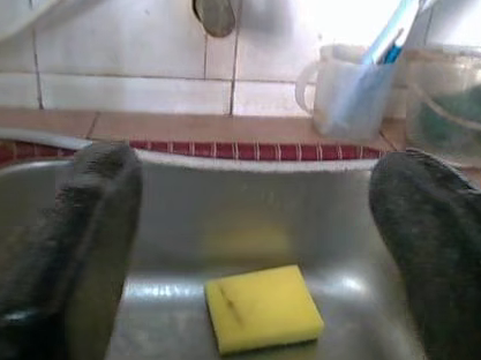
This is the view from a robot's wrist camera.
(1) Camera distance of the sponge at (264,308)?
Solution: That's 41.6cm.
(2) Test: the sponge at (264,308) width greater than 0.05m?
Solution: Yes.
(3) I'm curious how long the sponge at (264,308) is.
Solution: It's 9.6cm long.
